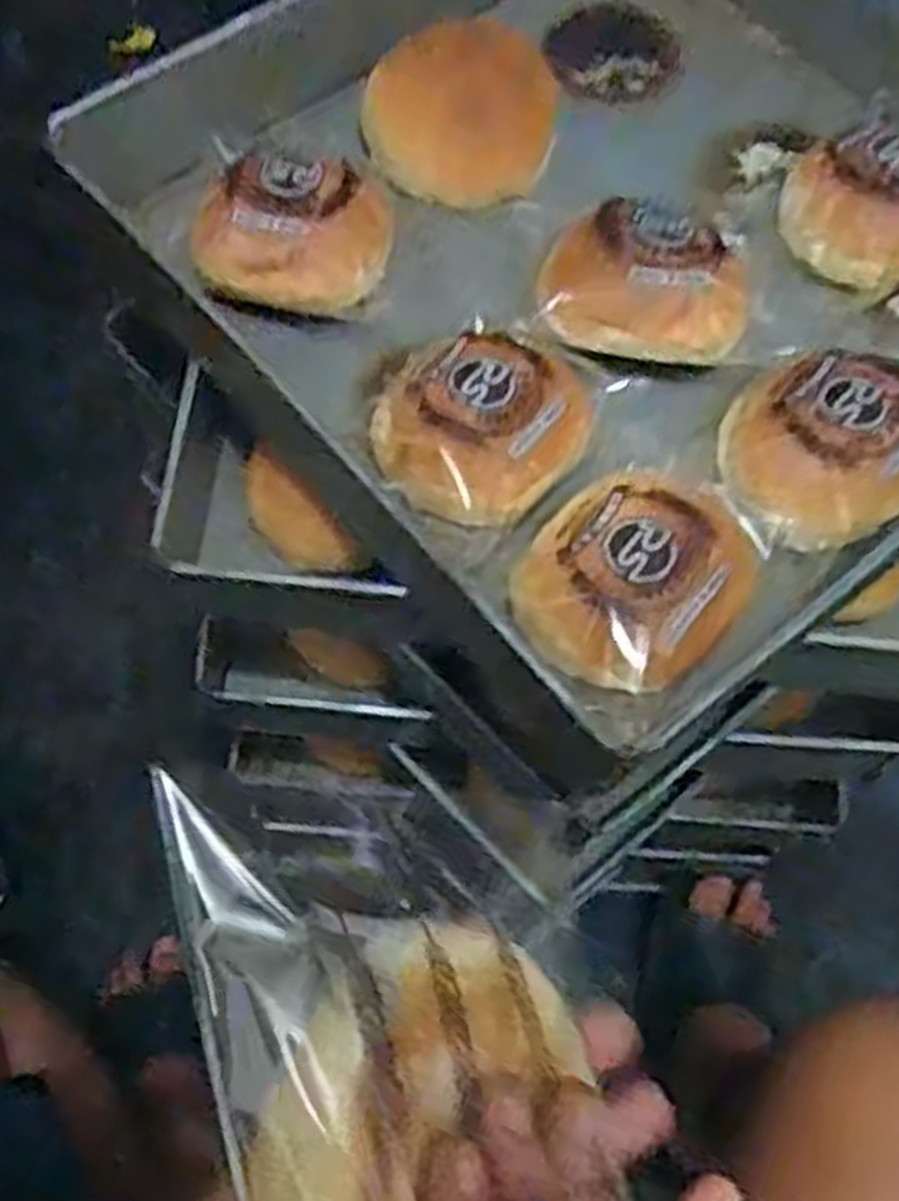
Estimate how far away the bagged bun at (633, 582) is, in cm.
46.5
